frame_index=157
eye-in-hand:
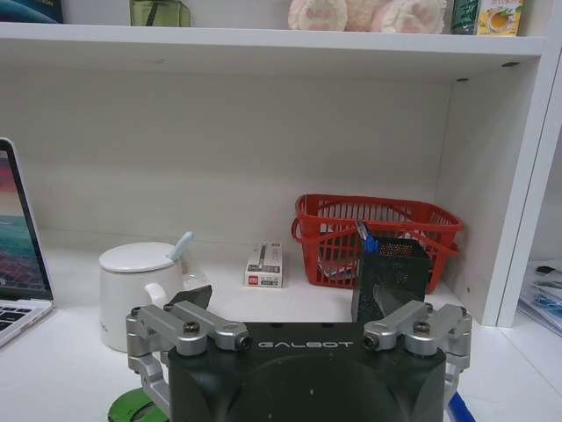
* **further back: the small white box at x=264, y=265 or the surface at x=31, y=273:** the small white box at x=264, y=265
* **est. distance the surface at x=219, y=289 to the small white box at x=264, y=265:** 0.083 meters
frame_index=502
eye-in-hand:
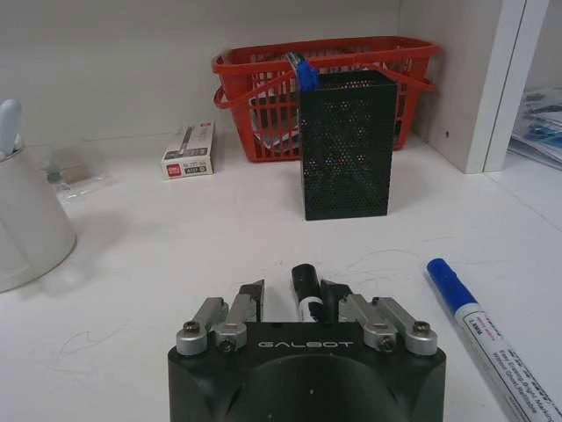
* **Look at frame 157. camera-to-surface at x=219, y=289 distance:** 0.513 meters
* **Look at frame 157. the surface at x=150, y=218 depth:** 0.709 meters
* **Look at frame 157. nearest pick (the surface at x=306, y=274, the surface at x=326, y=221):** the surface at x=326, y=221
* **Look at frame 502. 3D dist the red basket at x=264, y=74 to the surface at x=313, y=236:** 0.183 meters
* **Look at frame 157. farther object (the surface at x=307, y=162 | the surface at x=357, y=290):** the surface at x=307, y=162
